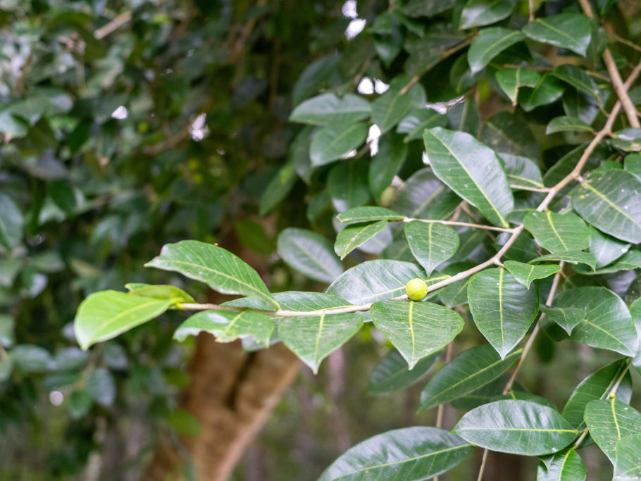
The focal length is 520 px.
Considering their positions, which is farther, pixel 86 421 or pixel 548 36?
pixel 86 421

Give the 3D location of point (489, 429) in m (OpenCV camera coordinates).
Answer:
(0.13, 0.15, 0.41)

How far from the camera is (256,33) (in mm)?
1221

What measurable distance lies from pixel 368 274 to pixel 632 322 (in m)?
0.21

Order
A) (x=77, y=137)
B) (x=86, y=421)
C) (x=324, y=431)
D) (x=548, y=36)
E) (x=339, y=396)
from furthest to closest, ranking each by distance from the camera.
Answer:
(x=324, y=431)
(x=339, y=396)
(x=86, y=421)
(x=77, y=137)
(x=548, y=36)

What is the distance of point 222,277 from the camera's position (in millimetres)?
344

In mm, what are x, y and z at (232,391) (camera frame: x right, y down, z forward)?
(-289, 495, 1687)

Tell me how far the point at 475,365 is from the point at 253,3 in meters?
1.23

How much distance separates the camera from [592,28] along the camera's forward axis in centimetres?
60

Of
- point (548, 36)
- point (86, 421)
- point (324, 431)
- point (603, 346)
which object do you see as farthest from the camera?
point (324, 431)

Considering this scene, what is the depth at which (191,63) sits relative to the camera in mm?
1081

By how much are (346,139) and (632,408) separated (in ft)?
1.48

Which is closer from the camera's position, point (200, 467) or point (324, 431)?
point (200, 467)

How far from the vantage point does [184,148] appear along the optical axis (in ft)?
3.96

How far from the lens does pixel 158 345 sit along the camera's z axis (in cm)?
142

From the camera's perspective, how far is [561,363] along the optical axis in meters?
3.97

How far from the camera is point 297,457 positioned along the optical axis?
6.79 meters

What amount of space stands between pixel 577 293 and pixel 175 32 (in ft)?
4.08

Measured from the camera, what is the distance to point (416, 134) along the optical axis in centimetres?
63

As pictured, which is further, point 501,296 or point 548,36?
point 548,36

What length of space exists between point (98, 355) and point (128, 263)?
0.79 ft

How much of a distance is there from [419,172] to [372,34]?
0.22 meters

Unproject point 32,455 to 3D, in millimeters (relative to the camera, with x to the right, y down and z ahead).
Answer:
(-2936, 2199, 5266)
